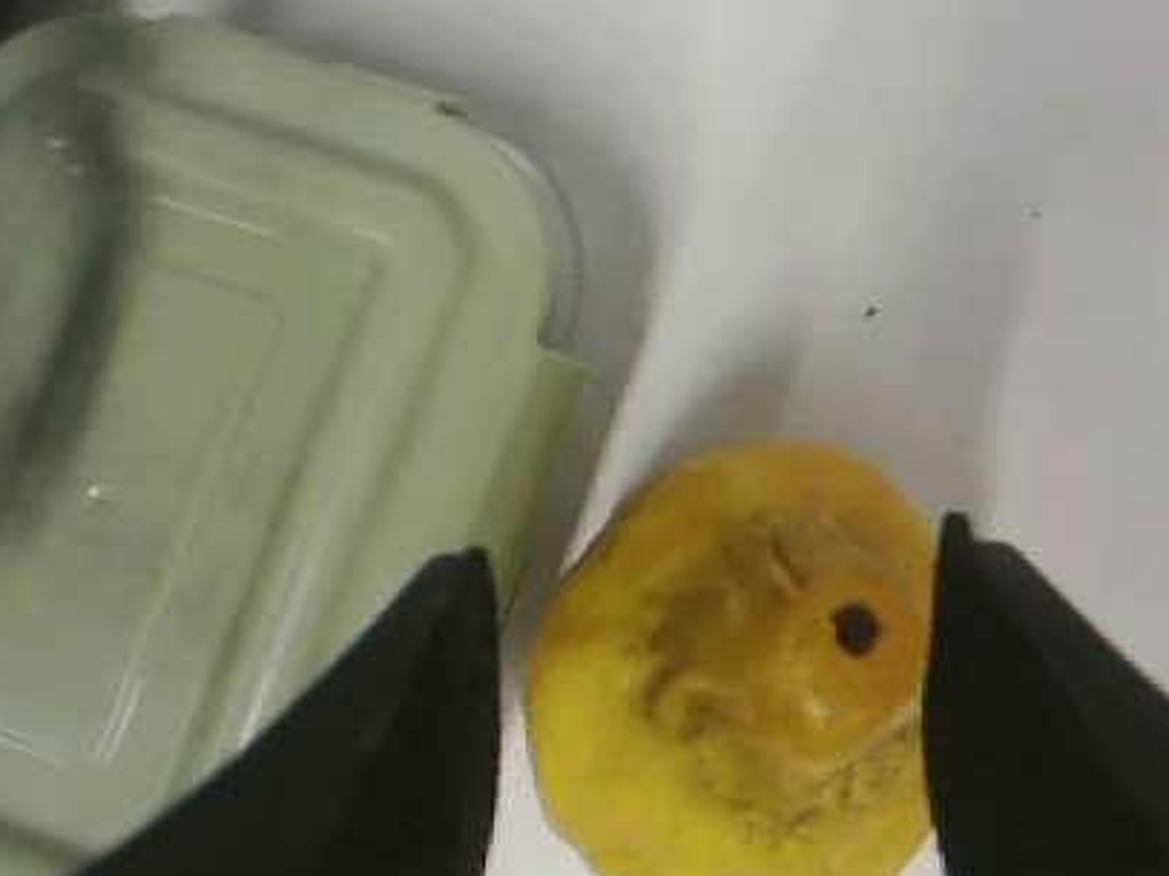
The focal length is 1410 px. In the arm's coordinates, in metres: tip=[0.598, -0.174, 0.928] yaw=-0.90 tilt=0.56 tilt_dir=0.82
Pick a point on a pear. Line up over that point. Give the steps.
Pear: at (733, 687)
Going straight down, the gripper lands at: (747, 588)
Gap right in the image ≈ -0.002 m
Gap up in the image ≈ -0.012 m
Image right, in the arm's axes = (cos(yaw), sin(yaw)) = (cos(-0.90), sin(-0.90)) = (0.622, -0.783)
Image up, in the arm's axes = (-sin(yaw), cos(yaw)) = (0.783, 0.622)
Move = gap right * image right + gap up * image up = -0.002 * (0.622, -0.783) + (-0.012) * (0.783, 0.622) = (-0.011, -0.006) m
Target = tip + move = (0.598, -0.174) + (-0.011, -0.006) = (0.587, -0.180) m
Distance to move = sqrt((-0.011)^2 + (-0.006)^2) = 0.013 m
Lined up already (within 0.02 m)? 0.013 < 0.02, so yes
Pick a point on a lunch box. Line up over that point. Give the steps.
Lunch box: at (176, 475)
Going straight down, the gripper lands at: (747, 588)
Gap right in the image ≈ -0.085 m
Gap up in the image ≈ 0.015 m
Image right, in the arm's axes = (cos(yaw), sin(yaw)) = (cos(-0.90), sin(-0.90)) = (0.622, -0.783)
Image up, in the arm's axes = (-sin(yaw), cos(yaw)) = (0.783, 0.622)
Move = gap right * image right + gap up * image up = -0.085 * (0.622, -0.783) + 0.015 * (0.783, 0.622) = (-0.041, 0.076) m
Target = tip + move = (0.598, -0.174) + (-0.041, 0.076) = (0.557, -0.098) m
Distance to move = sqrt((-0.041)^2 + 0.076^2) = 0.086 m
Lined up already (within 0.02 m)? 0.086 >= 0.02, so no
